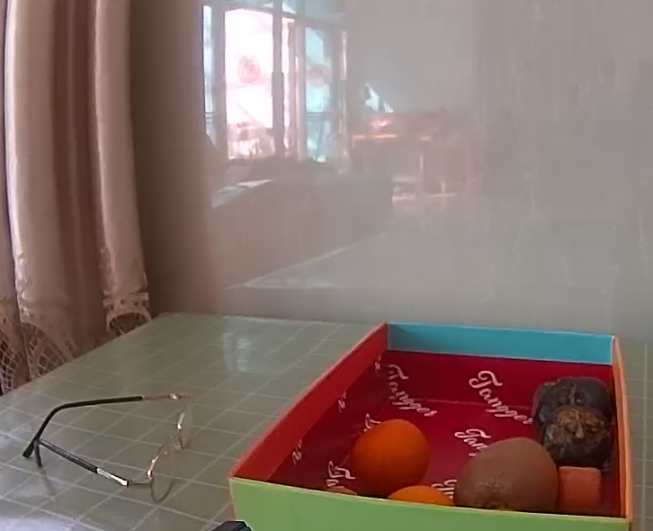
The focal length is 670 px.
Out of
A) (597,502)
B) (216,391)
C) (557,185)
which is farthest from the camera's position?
(557,185)

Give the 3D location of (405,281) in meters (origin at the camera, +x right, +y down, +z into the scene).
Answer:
(0.082, 0.016, 0.702)

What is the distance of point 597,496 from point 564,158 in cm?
39.9

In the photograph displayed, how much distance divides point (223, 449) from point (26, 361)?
44.5 cm

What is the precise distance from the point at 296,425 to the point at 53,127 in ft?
1.85

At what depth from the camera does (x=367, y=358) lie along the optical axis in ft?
1.45

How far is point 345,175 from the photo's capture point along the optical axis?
713 millimetres

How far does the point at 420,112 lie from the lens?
66.4 centimetres

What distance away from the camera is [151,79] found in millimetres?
811

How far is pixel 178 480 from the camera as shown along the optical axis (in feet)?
1.25

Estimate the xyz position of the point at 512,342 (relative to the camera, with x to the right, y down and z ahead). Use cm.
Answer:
(12.5, 5.1, 44.1)

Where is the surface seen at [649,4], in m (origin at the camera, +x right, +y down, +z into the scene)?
(0.283, -0.255, 0.542)

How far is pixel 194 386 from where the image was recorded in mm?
535

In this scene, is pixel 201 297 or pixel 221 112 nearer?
pixel 221 112

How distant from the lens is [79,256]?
781 mm

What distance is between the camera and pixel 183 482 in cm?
37.6

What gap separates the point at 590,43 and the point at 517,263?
22.8cm

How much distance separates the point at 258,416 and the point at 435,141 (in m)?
0.34

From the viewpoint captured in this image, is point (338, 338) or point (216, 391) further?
point (338, 338)

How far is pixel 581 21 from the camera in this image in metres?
0.57

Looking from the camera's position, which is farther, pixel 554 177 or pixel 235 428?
pixel 554 177

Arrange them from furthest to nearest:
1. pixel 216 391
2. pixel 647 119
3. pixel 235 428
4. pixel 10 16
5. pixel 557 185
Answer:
1. pixel 10 16
2. pixel 557 185
3. pixel 647 119
4. pixel 216 391
5. pixel 235 428
